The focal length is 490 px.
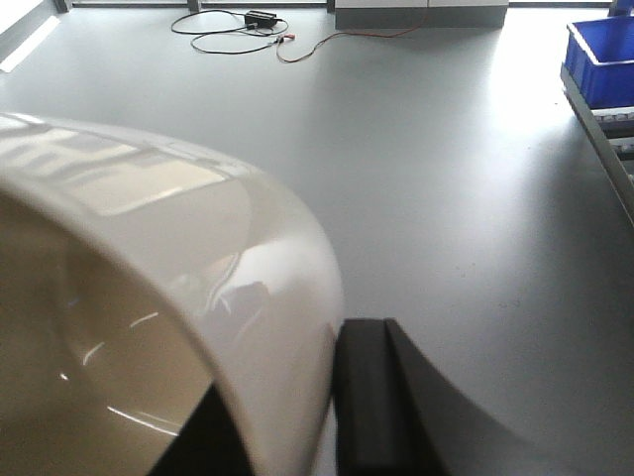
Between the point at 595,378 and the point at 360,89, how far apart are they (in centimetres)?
95.9

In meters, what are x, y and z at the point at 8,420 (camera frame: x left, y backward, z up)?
(0.092, -0.146, -0.059)

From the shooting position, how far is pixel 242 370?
0.077 meters

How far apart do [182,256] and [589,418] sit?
3.969ft

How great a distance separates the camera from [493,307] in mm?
1095

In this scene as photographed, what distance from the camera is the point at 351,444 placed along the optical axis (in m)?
0.079

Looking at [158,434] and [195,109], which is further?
[195,109]

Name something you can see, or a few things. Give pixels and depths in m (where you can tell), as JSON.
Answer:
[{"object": "grey metal rail", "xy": [598, 129]}, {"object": "white bin", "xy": [169, 279], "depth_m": 0.075}]

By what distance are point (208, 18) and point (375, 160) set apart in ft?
4.829

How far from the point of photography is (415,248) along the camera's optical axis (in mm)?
1083

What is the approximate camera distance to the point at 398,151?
1191 millimetres

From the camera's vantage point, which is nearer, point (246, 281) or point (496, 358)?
point (246, 281)

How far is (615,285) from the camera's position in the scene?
1.091m

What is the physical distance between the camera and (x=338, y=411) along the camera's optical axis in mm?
95

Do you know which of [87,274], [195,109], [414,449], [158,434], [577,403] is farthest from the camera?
[195,109]

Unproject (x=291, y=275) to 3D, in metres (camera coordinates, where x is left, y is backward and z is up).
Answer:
(0.005, -0.098, -0.011)

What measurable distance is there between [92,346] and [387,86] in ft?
4.685

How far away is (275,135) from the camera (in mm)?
1276
